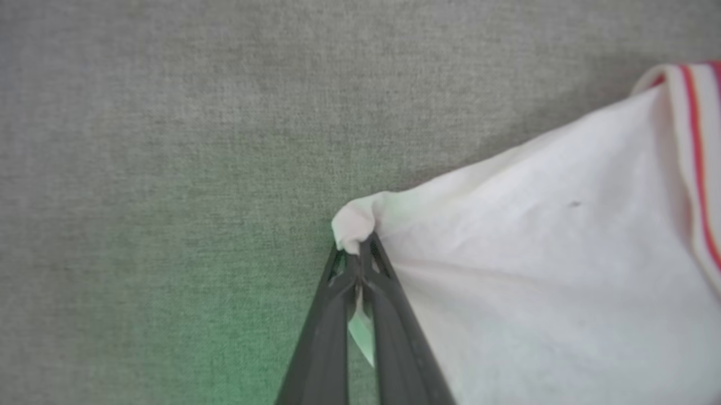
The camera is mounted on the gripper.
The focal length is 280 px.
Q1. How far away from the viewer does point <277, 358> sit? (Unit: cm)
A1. Estimated at 9.2 cm.

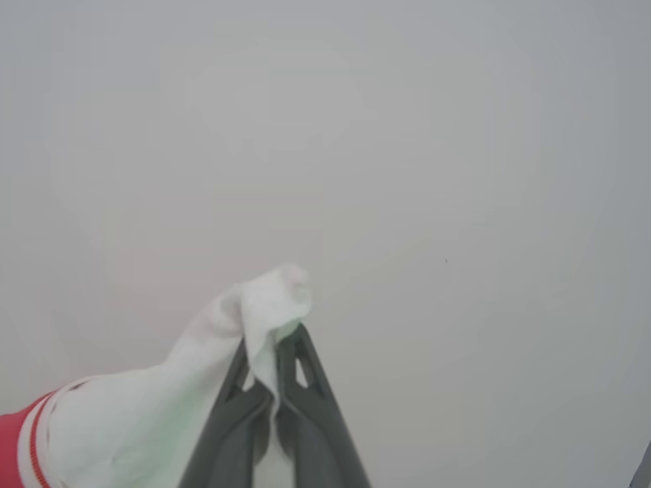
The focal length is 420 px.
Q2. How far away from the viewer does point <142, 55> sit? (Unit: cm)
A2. Estimated at 38.6 cm.

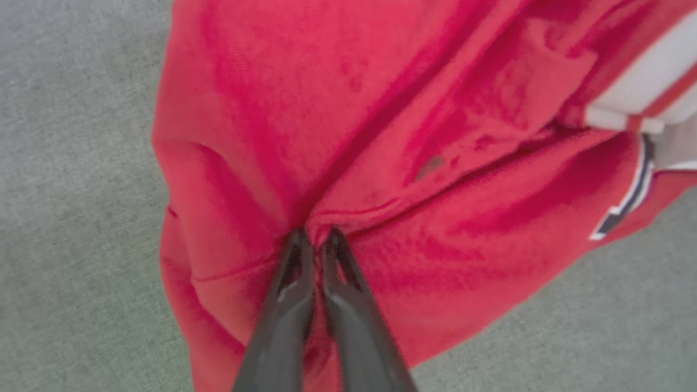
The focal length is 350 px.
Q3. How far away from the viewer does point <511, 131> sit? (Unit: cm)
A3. Estimated at 12.5 cm.

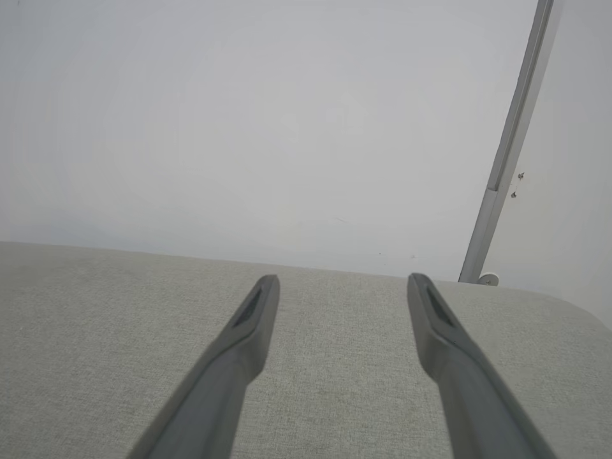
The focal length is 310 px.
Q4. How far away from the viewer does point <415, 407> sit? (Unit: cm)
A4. Estimated at 25.0 cm.

